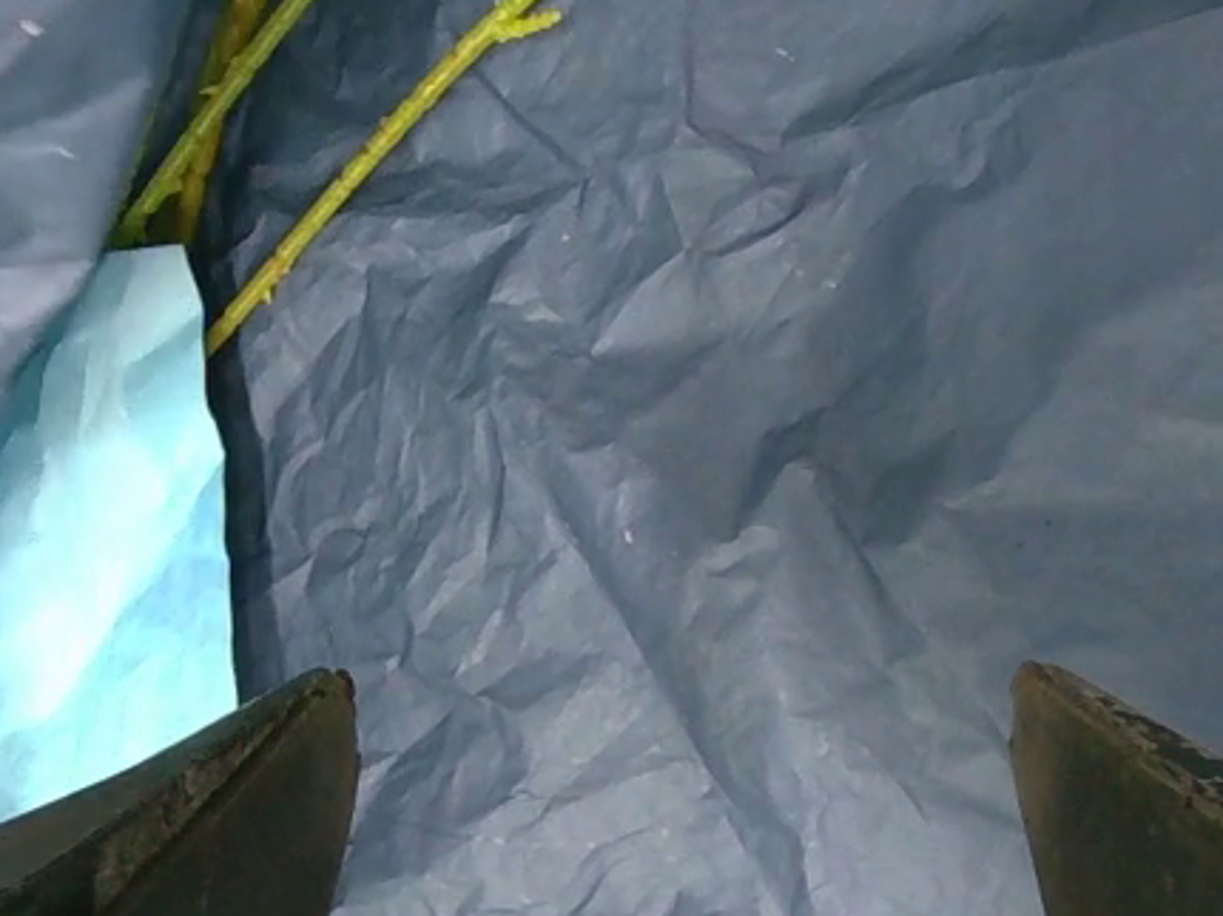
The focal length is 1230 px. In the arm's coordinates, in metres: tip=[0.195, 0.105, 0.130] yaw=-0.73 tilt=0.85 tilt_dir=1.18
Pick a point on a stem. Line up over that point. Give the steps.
Stem: pixel (513, 21)
Going straight down, the gripper lands at: (897, 582)
Gap right in the picture: about -0.086 m
Gap up in the picture: about 0.126 m
Picture right, in the arm's axes = (cos(yaw), sin(yaw)) = (cos(-0.73), sin(-0.73)) = (0.745, -0.667)
Picture up, in the arm's axes = (-sin(yaw), cos(yaw)) = (0.667, 0.745)
Move = gap right * picture right + gap up * picture up = -0.086 * (0.745, -0.667) + 0.126 * (0.667, 0.745) = (0.020, 0.151) m
Target = tip + move = (0.195, 0.105) + (0.020, 0.151) = (0.215, 0.256) m
Length of the move = sqrt(0.020^2 + 0.151^2) = 0.152 m
Already lined up (within 0.02 m)? 0.152 >= 0.02, so no
